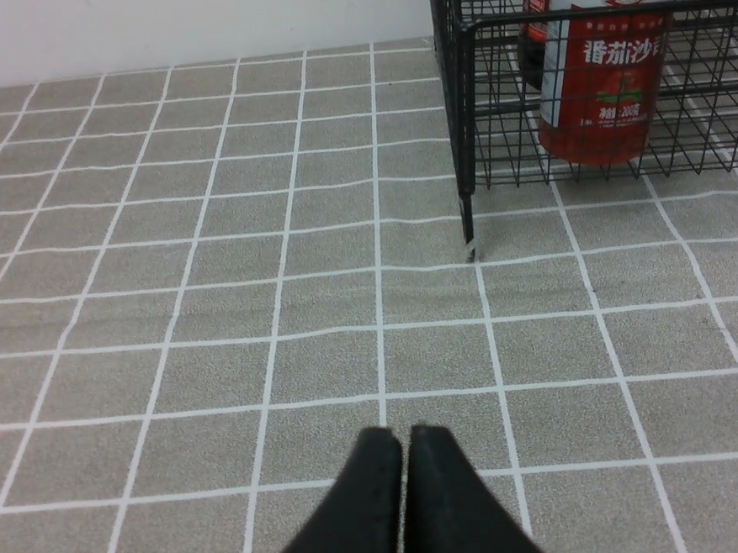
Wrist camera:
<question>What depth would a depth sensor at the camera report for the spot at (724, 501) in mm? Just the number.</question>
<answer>265</answer>
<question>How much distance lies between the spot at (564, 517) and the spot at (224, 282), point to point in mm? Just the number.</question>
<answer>201</answer>
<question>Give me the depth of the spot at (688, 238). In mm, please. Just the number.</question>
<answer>381</answer>
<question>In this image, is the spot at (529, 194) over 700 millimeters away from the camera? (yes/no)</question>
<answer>No.</answer>
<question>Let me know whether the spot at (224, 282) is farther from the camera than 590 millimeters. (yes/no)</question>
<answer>No.</answer>
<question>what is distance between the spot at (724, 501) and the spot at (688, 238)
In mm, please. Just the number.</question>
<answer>156</answer>
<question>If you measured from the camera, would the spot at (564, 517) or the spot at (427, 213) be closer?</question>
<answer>spot at (564, 517)</answer>
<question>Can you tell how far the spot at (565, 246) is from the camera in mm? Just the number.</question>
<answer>384</answer>
